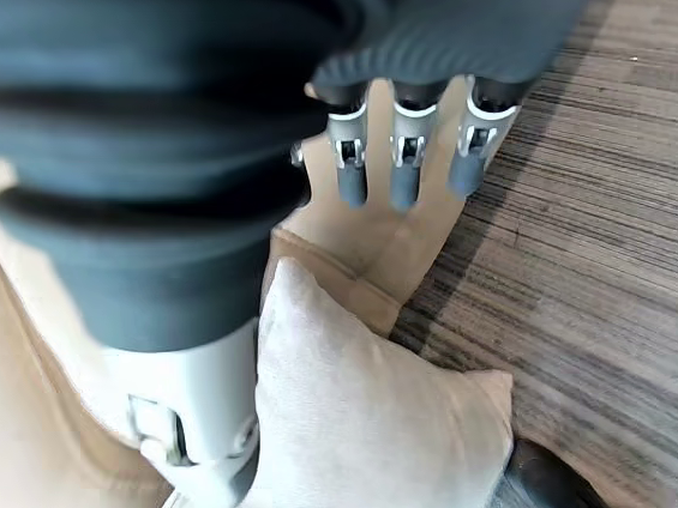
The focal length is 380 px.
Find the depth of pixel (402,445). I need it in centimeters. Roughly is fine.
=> Pixel (402,445) lies at roughly 29 centimeters from the camera.
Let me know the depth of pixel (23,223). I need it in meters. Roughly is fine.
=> Pixel (23,223) lies at roughly 0.06 meters from the camera.
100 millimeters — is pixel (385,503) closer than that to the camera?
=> no
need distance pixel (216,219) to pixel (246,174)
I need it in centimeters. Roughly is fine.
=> The real-world distance between pixel (216,219) and pixel (246,174) is approximately 1 centimeter.
